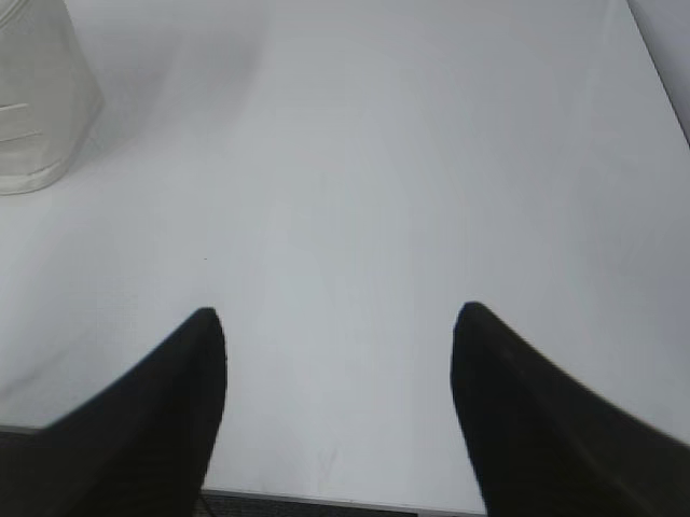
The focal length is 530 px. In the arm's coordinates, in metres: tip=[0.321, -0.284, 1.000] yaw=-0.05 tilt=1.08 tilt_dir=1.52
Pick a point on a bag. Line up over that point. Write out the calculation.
Bag: at (38, 102)
Where the gripper would land: below the picture
Offset right in the picture ≈ -0.210 m
Offset up in the picture ≈ 0.260 m
Picture right, in the arm's axes = (cos(yaw), sin(yaw)) = (cos(-0.05), sin(-0.05)) = (0.999, -0.050)
Picture up, in the arm's axes = (-sin(yaw), cos(yaw)) = (0.050, 0.999)
Move = offset right × picture right + offset up × picture up = -0.210 × (0.999, -0.050) + 0.260 × (0.050, 0.999) = (-0.197, 0.270) m
Goal = tip + move = (0.321, -0.284) + (-0.197, 0.270) = (0.124, -0.014) m
Distance to move = √((-0.197)² + 0.270²) = 0.334 m
Lined up to begin with (within 0.02 m)? 0.334 ≥ 0.02, so no
